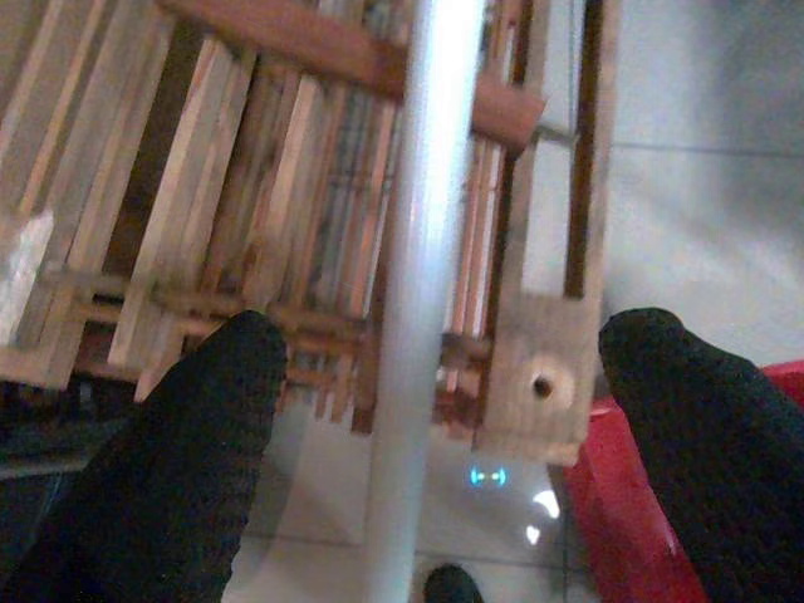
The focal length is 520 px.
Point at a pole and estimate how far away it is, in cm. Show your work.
Pixel: (434, 189)
Edge pixels: (386, 297), (446, 304)
Size in the image = √((446 − 386)² + (304 − 297)²) = 60 px
Actual size ≈ 1.8 cm
Distance from the camera = focal length × actual size / size in the image = 520 × 1.8 / 60 = 15.6 cm
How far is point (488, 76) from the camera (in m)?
0.166
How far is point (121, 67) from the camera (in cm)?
21.5
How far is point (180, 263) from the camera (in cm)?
19.1
